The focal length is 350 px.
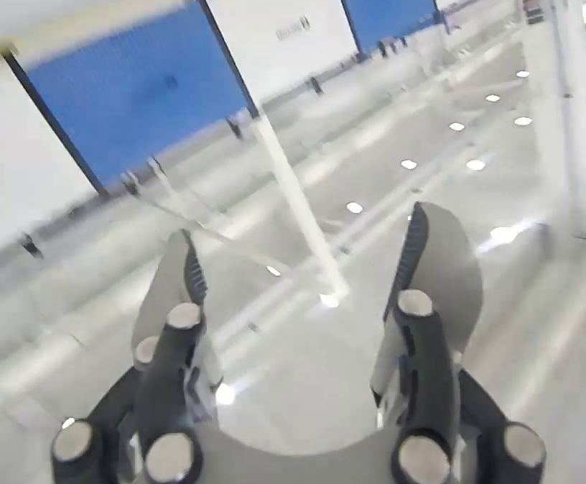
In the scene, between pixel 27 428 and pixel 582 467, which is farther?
pixel 27 428

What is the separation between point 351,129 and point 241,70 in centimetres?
286.8

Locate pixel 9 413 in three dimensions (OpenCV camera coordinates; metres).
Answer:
(-3.754, 2.284, 4.391)

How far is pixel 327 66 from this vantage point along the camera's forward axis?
11.754 feet

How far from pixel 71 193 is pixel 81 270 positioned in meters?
2.673

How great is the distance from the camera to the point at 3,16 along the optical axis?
70.53 inches

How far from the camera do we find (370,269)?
4.783 meters

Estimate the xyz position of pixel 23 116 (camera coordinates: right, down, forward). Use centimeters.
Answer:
(-193.0, -90.3, 233.6)

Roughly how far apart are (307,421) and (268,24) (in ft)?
14.034

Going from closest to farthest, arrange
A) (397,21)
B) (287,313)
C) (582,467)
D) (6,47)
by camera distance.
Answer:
(6,47) → (582,467) → (397,21) → (287,313)

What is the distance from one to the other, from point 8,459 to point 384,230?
235.51 inches

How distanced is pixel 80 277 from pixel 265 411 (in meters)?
3.154

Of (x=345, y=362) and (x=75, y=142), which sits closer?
(x=75, y=142)

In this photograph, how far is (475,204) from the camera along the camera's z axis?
199.96 inches

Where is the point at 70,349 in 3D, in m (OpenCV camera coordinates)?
(-3.104, 1.515, 4.774)

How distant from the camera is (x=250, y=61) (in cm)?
317.5

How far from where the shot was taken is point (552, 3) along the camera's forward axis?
13.186ft

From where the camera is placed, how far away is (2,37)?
6.606 feet

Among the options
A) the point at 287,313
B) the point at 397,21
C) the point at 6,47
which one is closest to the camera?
the point at 6,47

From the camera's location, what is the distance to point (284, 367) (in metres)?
4.444

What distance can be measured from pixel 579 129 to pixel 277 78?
3862 millimetres

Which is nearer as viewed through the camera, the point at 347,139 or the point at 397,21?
the point at 397,21

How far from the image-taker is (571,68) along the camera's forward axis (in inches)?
159.64
